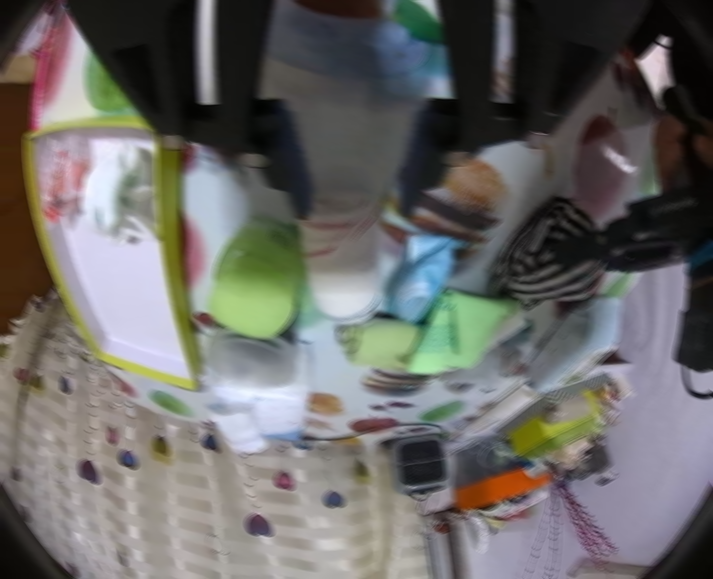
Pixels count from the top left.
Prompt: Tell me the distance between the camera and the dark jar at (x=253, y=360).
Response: about 18cm

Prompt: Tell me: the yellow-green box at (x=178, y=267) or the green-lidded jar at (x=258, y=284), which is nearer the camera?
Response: the green-lidded jar

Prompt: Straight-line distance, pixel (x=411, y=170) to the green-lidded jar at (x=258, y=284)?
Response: about 9cm

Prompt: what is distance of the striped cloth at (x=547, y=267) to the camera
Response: about 15cm

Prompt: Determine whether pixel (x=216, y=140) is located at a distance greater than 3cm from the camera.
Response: yes

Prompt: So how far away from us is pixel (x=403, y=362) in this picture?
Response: about 21cm

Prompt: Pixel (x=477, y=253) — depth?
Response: about 20cm

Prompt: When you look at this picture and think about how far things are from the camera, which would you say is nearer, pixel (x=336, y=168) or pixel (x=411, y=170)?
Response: pixel (x=411, y=170)

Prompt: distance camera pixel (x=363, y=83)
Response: about 12cm

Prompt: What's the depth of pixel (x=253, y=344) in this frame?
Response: about 16cm

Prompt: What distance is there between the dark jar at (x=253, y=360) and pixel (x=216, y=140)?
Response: about 15cm

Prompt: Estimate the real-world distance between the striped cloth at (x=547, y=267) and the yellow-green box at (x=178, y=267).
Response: about 26cm

